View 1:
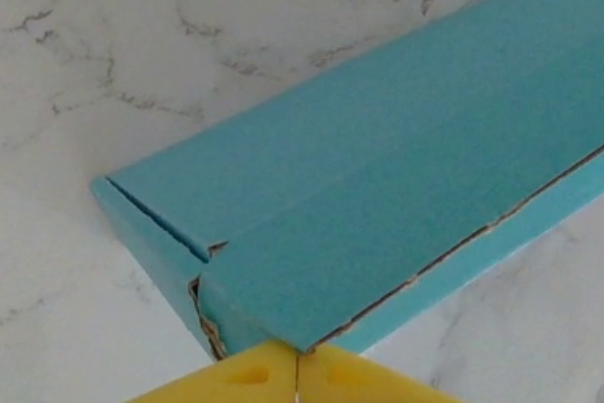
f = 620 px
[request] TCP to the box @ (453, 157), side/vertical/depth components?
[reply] 0.031 metres to the right, 0.016 metres up and 0.045 metres forward.
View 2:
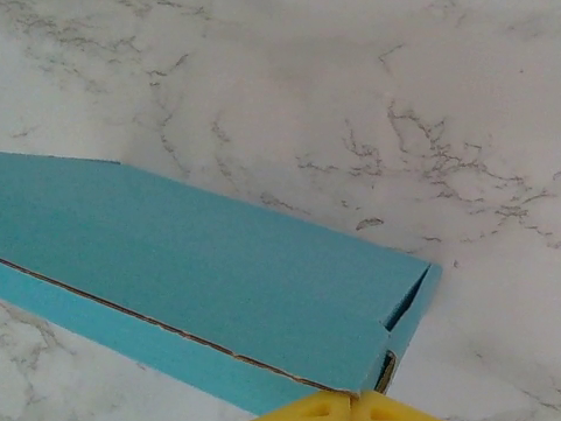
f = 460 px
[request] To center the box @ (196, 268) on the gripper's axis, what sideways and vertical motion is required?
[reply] 0.047 metres to the left and 0.005 metres up.
